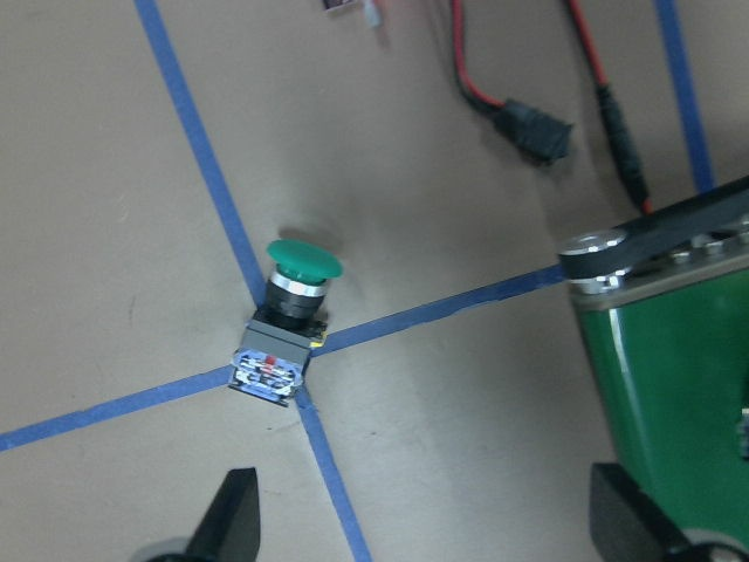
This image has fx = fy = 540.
the green-capped button separation from fingertips: 128 millimetres
